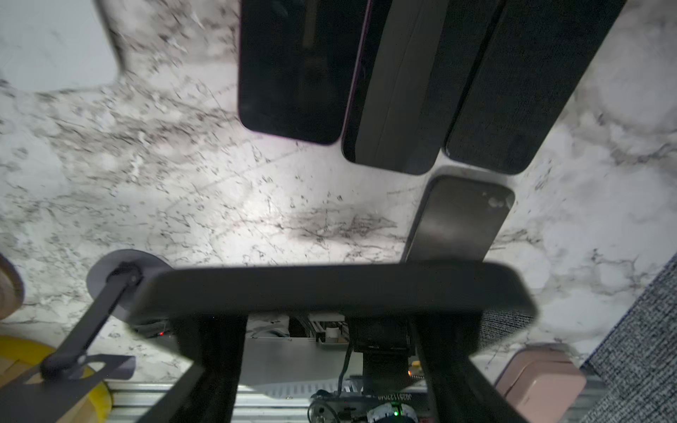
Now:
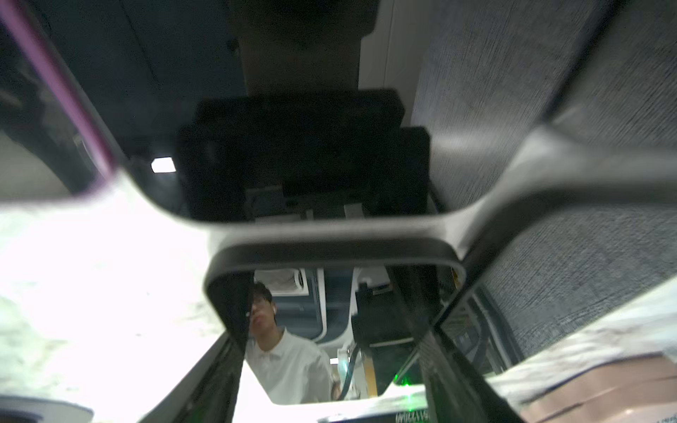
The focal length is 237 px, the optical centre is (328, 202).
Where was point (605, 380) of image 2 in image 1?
[521, 361]
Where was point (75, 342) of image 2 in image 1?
[249, 222]
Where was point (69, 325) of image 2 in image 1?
[258, 209]
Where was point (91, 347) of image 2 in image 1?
[252, 228]
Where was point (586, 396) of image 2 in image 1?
[513, 379]
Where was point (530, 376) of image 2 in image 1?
hidden
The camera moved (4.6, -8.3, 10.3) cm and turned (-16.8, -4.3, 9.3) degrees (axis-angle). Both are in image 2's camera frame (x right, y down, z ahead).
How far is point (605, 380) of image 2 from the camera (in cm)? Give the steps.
In image 1: (521, 361)
Lens distortion: small, but non-square pixels can throw off triangulation
Depth ≈ 18.9 cm
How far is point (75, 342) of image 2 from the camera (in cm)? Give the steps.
In image 1: (249, 222)
Lens distortion: small, but non-square pixels can throw off triangulation
Depth ≈ 9.1 cm
